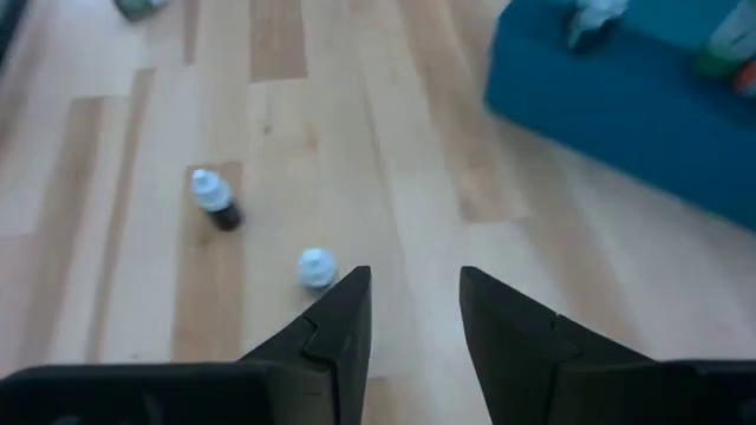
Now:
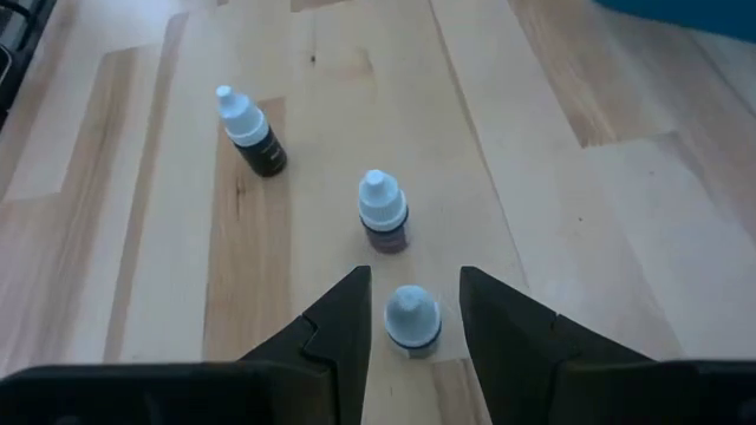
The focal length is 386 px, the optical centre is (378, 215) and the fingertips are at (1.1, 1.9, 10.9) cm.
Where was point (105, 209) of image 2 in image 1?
[79, 252]
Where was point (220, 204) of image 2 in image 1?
[185, 253]
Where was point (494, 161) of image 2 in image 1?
[403, 230]
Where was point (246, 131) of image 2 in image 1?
[214, 202]
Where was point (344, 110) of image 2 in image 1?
[292, 178]
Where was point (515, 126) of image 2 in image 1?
[420, 203]
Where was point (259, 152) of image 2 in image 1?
[221, 215]
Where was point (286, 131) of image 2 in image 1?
[243, 191]
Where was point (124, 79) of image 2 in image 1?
[93, 127]
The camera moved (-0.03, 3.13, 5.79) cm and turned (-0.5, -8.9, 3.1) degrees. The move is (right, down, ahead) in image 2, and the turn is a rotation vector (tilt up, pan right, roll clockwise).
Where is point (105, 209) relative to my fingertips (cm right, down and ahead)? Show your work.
Same point in image 1: (79, 252)
Lens distortion: small
Without the rotation = (79, 252) rotated by (0.5, 8.9, -3.1) degrees = (167, 258)
Shift in x = 167 − 105 = 62 px
Pixels from centre = 167 − 378 = -211 px
Depth = (focal length × move right − pixels from centre × move ahead) ÷ shift = (386 × (-0.03) − (-211) × 5.79) ÷ 62 = (-11.58 − (-1221.69)) ÷ 62 = 1210.11 ÷ 62 = 19.5 cm
Right of the camera ≈ -14.0 cm
Down from the camera ≈ -0.3 cm
Offset = (right, down, depth) − fingertips = (-14.0, -0.3, 19.5) − (1.1, 1.9, 10.9) = (-15.1, -2.2, 8.6) cm
Between the fingers? no
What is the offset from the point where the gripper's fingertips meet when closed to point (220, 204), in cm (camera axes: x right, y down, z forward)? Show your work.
Same point in image 1: (185, 253)
Lens distortion: small
Without the rotation = (185, 253) rotated by (0.5, 8.9, -3.1) degrees = (257, 256)
Shift in y = 256 − 204 = 52 px
Pixels from centre = 256 − 215 = 41 px
Depth = (focal length × move down − pixels from centre × move ahead) ÷ shift = (386 × 3.13 − 41 × 5.79) ÷ 52 = (1208.18 − 237.39) ÷ 52 = 970.79 ÷ 52 = 18.7 cm
Right of the camera = (x − centre x) × depth ÷ focal length = (220 − 378) × 18.7 ÷ 386 = -7.7 cm
Down from the camera = (y − centre y) × depth ÷ focal length = (204 − 215) × 18.7 ÷ 386 = -0.5 cm
Offset = (right, down, depth) − fingertips = (-7.7, -0.5, 18.7) − (1.1, 1.9, 10.9) = (-8.8, -2.4, 7.8) cm
Between the fingers? no
